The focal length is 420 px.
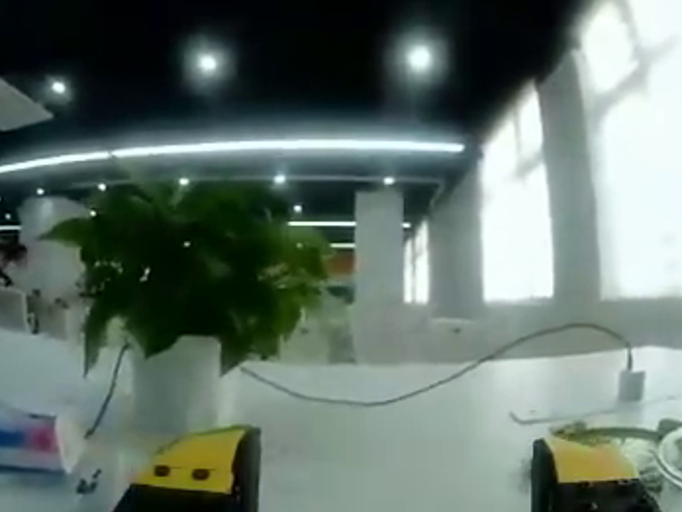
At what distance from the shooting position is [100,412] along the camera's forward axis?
1.562 feet

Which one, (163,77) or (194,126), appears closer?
(163,77)

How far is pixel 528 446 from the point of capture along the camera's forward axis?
0.401m

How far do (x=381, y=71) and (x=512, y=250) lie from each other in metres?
1.936

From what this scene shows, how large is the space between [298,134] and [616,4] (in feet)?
10.436

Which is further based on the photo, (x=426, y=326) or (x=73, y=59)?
(x=73, y=59)

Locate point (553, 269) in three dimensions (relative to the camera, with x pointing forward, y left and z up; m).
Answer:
(2.654, -1.495, -0.094)

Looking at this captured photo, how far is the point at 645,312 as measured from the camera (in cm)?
163.0

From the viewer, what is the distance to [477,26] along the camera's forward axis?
2.673 metres

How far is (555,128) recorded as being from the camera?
266.0cm

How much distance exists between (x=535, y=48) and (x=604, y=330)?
228.9cm

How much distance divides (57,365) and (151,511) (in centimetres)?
96.9

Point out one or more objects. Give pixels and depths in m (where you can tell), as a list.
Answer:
- cable (447,379)
- potted plant (193,301): 0.397 m

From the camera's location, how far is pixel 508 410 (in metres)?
0.566

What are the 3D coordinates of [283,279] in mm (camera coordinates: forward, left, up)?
(475, 67, -27)

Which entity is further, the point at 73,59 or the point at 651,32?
the point at 73,59

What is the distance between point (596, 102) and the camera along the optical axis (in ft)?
6.836

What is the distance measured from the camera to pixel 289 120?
13.207 ft
